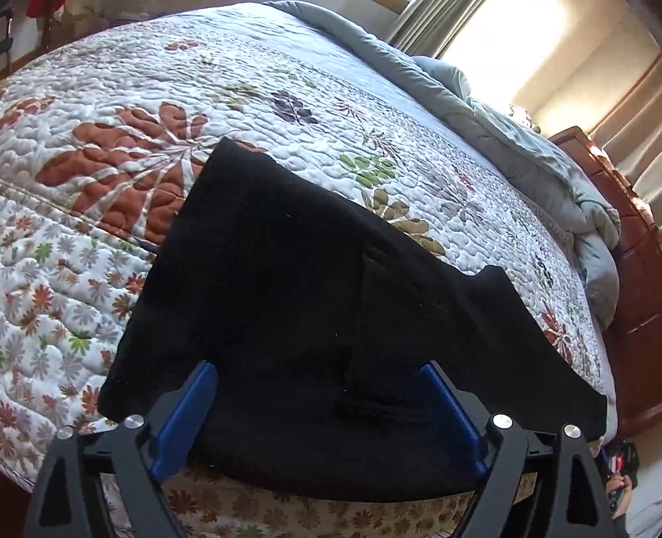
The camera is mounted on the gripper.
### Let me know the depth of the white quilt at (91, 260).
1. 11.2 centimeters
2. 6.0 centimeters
1. 11.2 centimeters

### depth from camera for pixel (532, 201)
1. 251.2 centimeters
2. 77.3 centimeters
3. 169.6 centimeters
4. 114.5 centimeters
2. 77.3 centimeters

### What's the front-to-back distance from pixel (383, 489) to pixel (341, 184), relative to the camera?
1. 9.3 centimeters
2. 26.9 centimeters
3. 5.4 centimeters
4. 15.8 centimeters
4. 15.8 centimeters

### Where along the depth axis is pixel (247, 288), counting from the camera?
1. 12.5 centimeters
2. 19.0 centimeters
1. 12.5 centimeters

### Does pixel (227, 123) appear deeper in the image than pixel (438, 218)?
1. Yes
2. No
2. No

